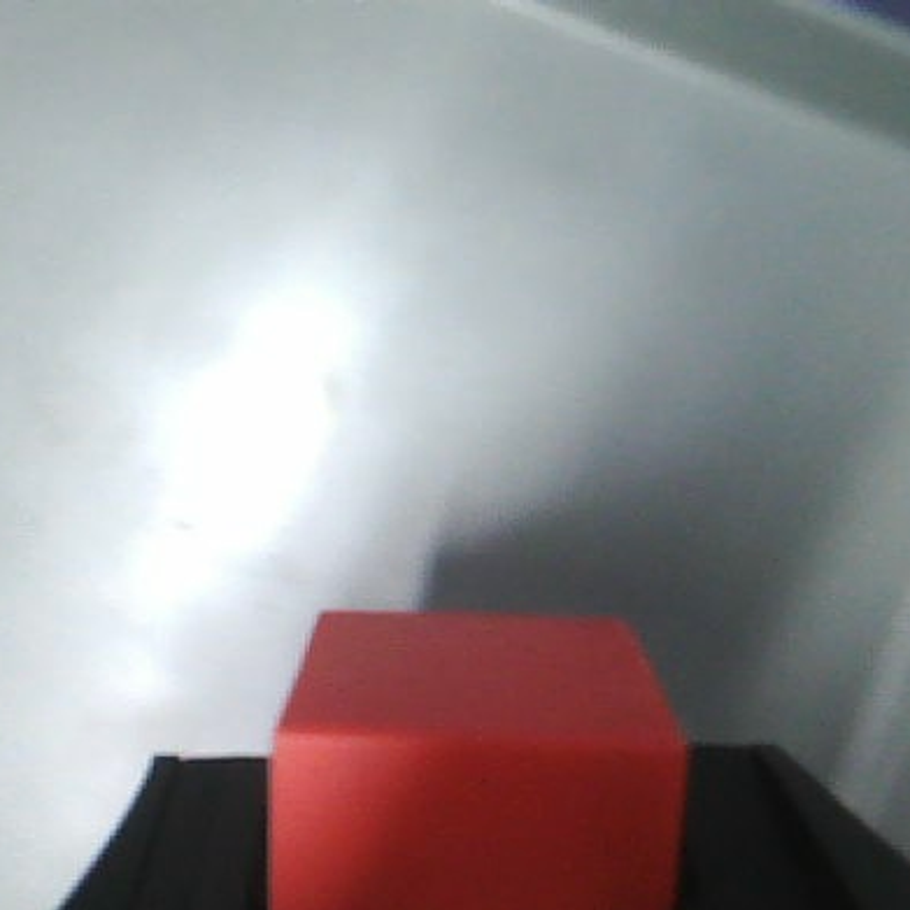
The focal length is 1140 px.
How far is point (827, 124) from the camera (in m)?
0.177
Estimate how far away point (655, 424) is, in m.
0.189
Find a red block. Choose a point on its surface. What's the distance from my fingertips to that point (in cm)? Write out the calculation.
Where the fingertips would meet: pixel (468, 804), depth ≈ 12.0 cm
Red block: pixel (480, 769), depth ≈ 8.9 cm
Forward = object depth − fingertip depth = 8.9 − 12.0 = -3.1 cm
Right of the fingertips ≈ 0.1 cm
Down from the fingertips ≈ -1.1 cm
Straight-line distance = √(forward² + right² + down²) = √((-3.1)² + 0.1² + (-1.1)²) = 3.3 cm
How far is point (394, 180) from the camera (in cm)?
18.5
